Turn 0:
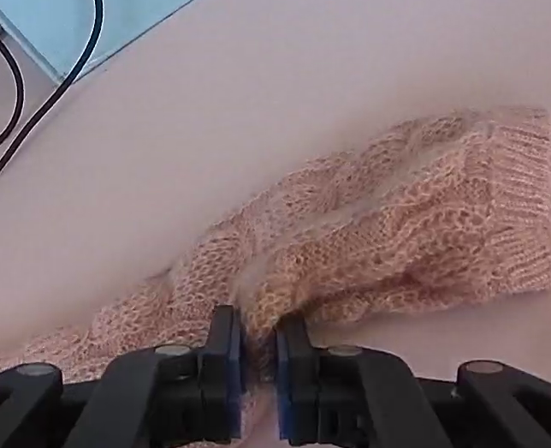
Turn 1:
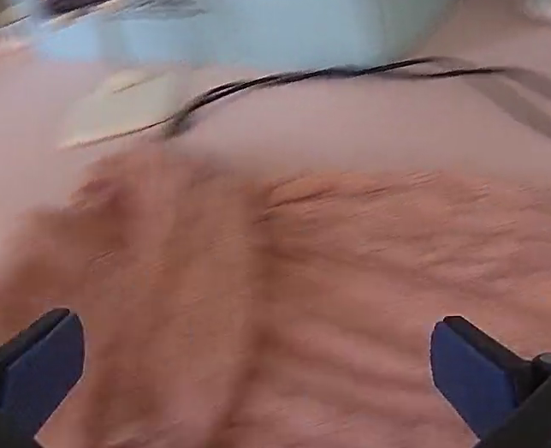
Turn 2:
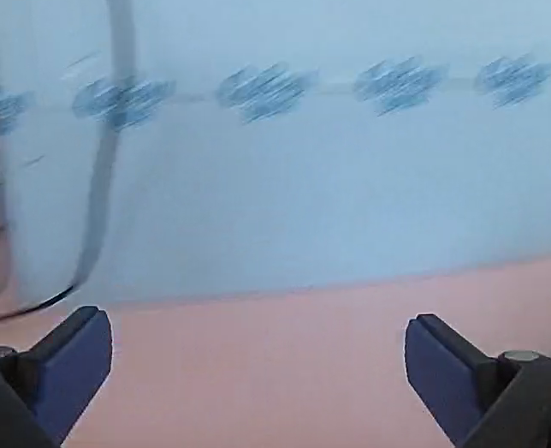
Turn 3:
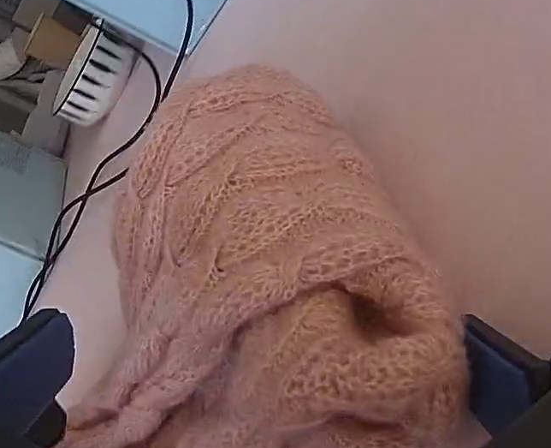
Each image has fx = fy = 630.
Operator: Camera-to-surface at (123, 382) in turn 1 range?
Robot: ~25.5cm.
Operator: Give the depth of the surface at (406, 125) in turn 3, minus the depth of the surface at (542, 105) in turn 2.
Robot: -20.8cm.
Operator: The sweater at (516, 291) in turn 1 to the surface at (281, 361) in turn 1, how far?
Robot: ~10.3cm.
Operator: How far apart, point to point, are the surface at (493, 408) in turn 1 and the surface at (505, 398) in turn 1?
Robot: ~0.5cm.
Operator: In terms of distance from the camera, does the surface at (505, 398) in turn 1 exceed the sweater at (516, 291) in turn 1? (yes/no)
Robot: No.
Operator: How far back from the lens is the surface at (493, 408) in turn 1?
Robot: ~10.1cm.
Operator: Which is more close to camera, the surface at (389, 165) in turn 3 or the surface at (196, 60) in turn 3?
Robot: The surface at (389, 165) in turn 3.
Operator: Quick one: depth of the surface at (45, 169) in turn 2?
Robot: ~38.0cm.
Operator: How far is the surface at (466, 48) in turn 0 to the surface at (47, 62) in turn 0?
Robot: ~21.6cm.
